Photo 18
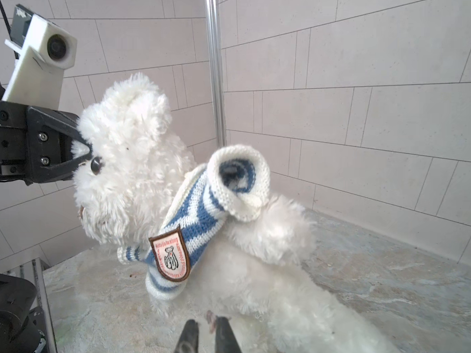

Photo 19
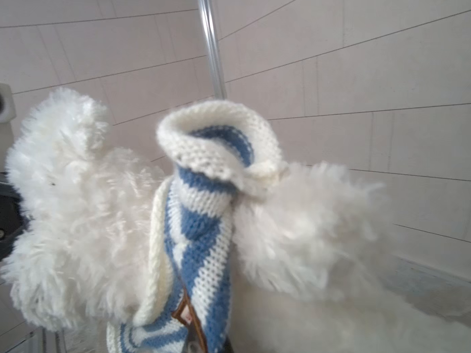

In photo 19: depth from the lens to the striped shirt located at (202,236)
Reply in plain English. Maybe 0.080 metres.
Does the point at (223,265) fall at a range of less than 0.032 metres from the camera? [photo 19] no
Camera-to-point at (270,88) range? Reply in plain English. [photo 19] Roughly 0.729 metres from the viewpoint.
